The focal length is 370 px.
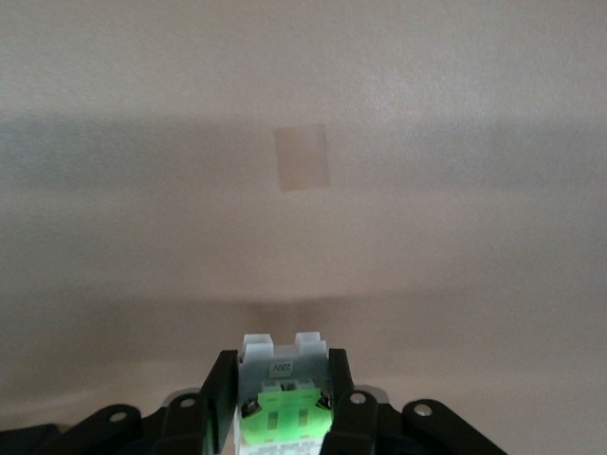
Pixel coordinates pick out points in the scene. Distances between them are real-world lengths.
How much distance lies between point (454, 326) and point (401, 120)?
0.119 metres

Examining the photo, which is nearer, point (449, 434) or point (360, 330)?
point (449, 434)

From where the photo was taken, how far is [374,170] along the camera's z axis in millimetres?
180

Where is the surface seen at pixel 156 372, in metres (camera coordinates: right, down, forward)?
(-0.081, 0.077, 0.199)

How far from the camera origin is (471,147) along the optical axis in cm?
18.2

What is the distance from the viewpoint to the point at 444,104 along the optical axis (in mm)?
175

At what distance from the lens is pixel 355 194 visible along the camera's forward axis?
7.19 inches

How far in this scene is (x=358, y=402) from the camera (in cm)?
11.4

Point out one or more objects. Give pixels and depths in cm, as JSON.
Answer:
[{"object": "green block", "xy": [283, 410], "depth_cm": 13.8}, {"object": "pale tape square", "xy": [302, 157], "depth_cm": 17.5}]

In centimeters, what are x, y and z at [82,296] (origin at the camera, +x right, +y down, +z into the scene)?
(-11.3, 3.3, 18.4)

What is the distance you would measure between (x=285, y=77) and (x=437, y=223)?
10.5cm

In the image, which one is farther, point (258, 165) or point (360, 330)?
point (360, 330)

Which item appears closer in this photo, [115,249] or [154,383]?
[115,249]

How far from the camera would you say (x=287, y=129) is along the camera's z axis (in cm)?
17.1

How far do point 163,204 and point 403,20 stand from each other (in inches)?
5.46

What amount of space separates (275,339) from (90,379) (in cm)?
10.2

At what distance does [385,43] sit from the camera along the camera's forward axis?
165mm

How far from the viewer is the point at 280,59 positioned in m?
0.163
